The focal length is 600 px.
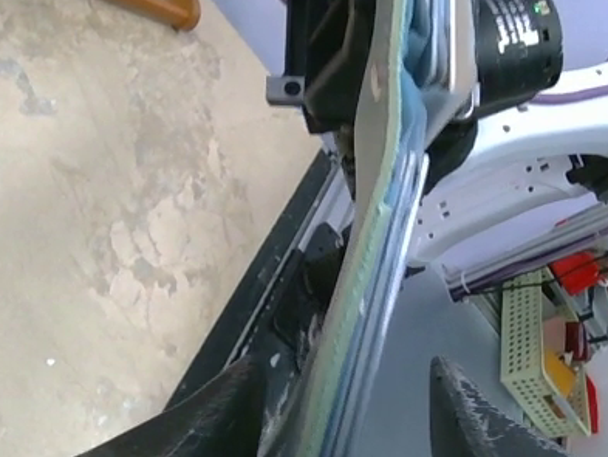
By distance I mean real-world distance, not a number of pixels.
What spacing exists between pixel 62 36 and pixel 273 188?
27.5 centimetres

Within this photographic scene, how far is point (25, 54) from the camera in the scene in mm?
576

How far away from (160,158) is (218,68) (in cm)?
19.3

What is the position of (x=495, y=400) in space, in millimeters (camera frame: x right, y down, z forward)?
(319, 286, 958)

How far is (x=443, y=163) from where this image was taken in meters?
0.37

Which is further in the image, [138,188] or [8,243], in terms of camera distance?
[138,188]

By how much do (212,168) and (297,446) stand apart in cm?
61.7

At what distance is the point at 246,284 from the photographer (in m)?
0.66

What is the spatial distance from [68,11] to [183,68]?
0.14 meters

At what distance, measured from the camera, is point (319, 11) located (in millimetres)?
217

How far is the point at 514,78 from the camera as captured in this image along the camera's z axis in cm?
30.1

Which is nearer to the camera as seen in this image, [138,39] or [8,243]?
[8,243]

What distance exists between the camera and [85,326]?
0.51 meters

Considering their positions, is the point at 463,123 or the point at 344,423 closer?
the point at 344,423

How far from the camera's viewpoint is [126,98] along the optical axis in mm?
646

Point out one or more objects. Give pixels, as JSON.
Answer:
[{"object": "card holder", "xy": [375, 200]}]

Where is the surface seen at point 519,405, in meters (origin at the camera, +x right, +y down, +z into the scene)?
(0.377, 0.310, 1.006)

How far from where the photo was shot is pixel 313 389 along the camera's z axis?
97 mm
